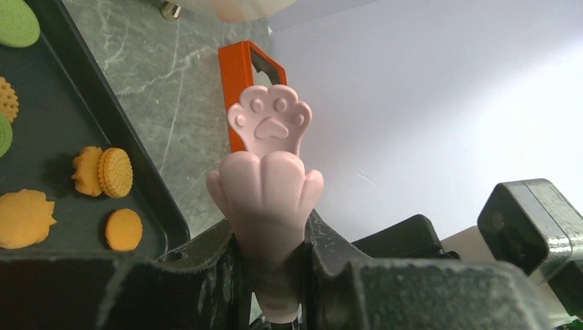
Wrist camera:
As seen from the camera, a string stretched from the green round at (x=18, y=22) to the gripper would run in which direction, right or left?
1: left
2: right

2

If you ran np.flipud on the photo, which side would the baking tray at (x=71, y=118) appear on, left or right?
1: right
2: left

2

